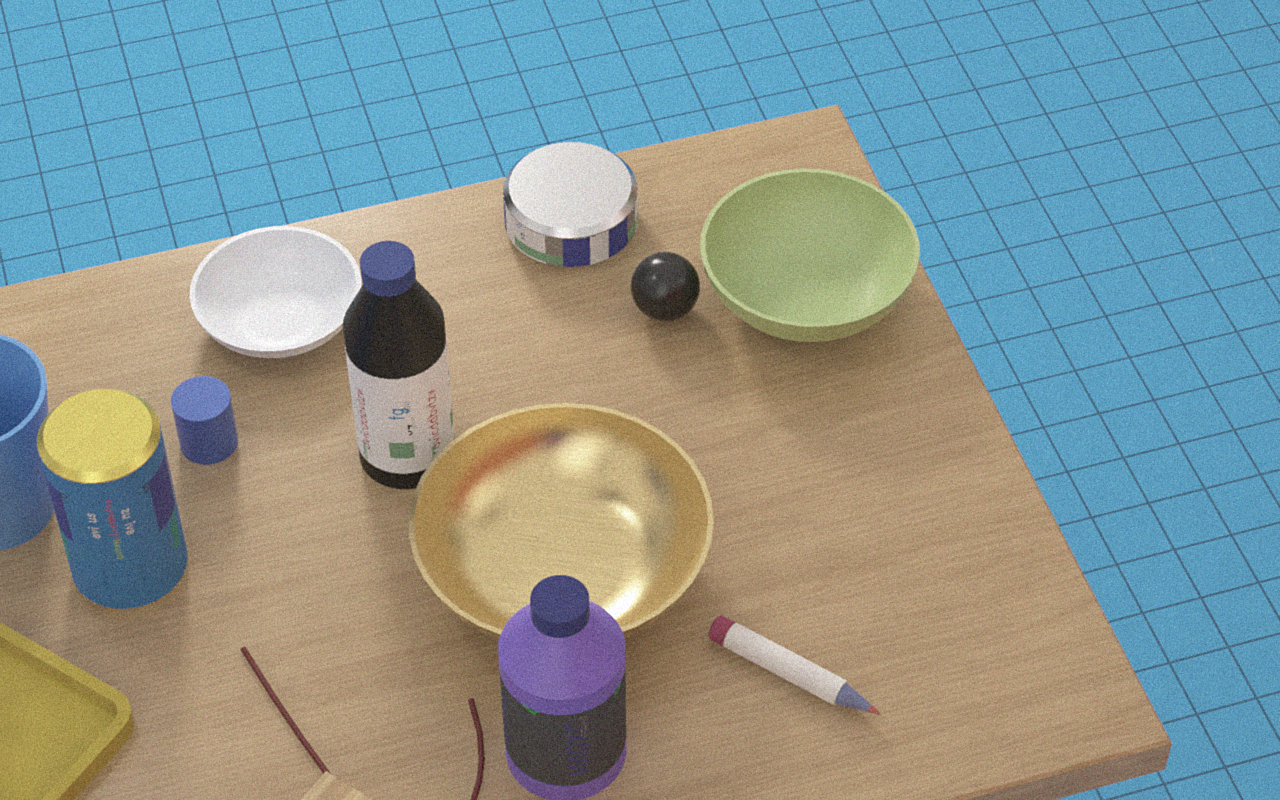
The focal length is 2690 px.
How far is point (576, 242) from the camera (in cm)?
166.8
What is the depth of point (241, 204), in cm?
258.3
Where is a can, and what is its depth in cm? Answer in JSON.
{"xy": [570, 205], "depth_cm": 167.7}
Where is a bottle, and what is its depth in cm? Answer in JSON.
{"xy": [397, 368], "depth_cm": 149.4}
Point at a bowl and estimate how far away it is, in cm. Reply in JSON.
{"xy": [809, 253], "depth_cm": 169.2}
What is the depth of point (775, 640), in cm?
150.3
